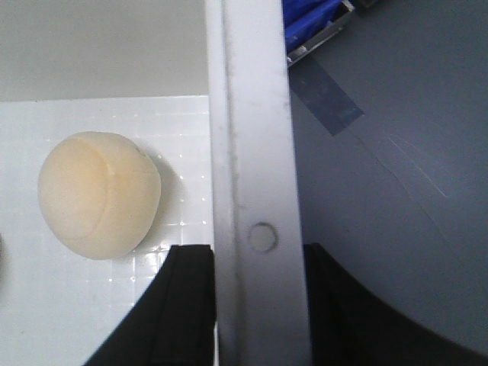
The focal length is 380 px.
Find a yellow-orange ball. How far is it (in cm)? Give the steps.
Pixel: (98, 194)
Endpoints: (50, 151), (145, 234)
Size in the image = sqrt((145 - 50)**2 + (234 - 151)**2) = 126 px
True size ~ 8.4 cm
Depth = focal length * true size / size in the image = 380 * 8.4 / 126 = 25.3 cm
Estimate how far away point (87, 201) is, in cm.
23.8
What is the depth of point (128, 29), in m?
0.22
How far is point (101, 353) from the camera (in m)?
0.07
